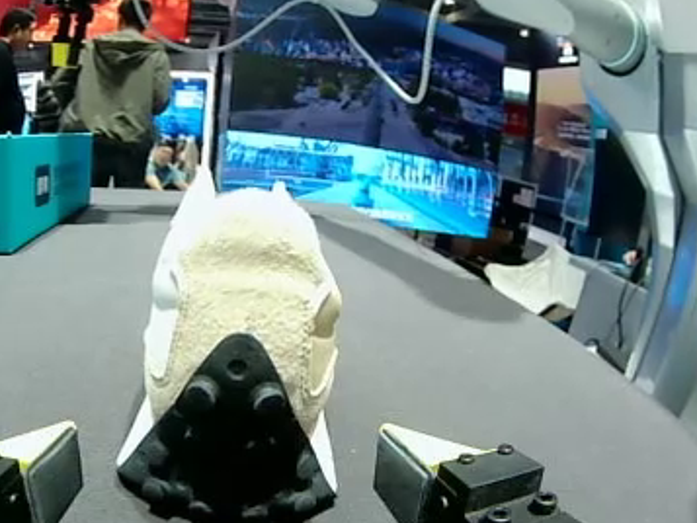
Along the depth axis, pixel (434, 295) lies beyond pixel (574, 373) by 14.2cm.
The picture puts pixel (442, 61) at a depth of 252.9cm.
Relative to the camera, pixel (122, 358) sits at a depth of 22.7cm.
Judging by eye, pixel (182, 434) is 11.8cm from the camera.
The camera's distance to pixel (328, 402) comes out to 23.0cm.
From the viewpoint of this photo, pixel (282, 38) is 214.2cm away.
